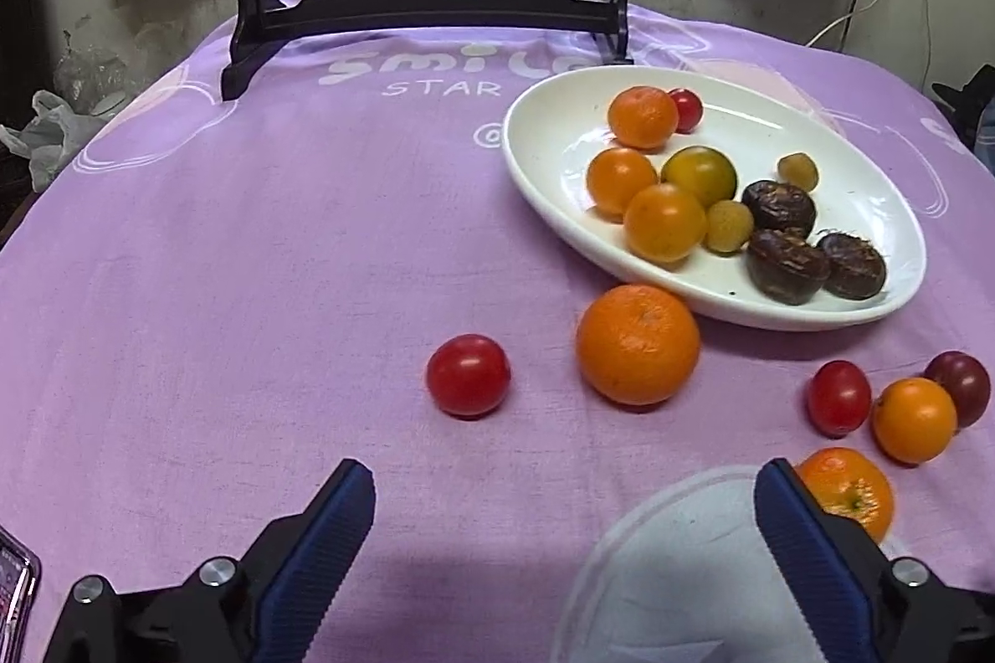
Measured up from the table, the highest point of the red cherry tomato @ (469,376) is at twenty-four millimetres.
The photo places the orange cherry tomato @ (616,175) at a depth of two hundred forty millimetres.
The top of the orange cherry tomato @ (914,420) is thirty-two millimetres above the table.
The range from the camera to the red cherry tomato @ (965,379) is one hundred eighty-four millimetres.
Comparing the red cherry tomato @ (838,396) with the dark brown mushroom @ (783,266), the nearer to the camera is the red cherry tomato.
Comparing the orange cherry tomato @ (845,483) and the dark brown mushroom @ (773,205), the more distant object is the dark brown mushroom.
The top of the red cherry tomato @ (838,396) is twenty-three millimetres above the table.
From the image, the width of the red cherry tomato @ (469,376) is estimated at thirty millimetres.
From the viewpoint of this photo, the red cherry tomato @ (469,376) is one hundred seventy-two millimetres away.
